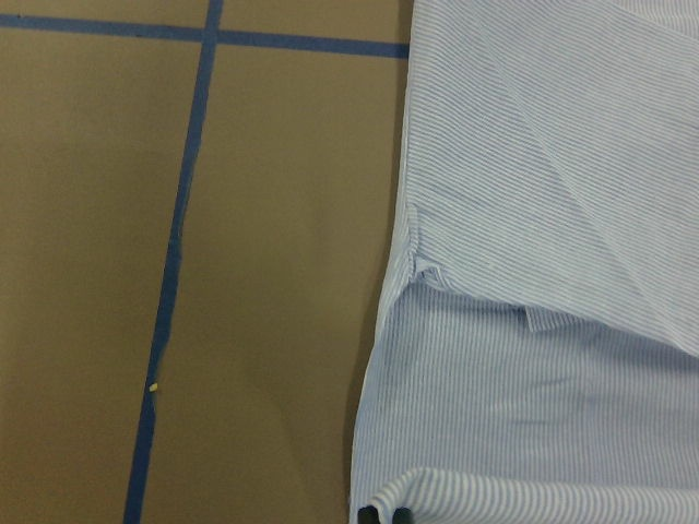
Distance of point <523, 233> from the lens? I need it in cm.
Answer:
29.5 centimeters.
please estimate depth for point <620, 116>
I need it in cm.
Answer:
30.4 centimeters.
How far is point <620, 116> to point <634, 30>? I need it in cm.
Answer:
5.8 centimeters.
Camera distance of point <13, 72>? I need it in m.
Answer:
0.332 meters.
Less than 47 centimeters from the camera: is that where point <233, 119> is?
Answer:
Yes.
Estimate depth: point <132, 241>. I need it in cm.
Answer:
31.0 centimeters.
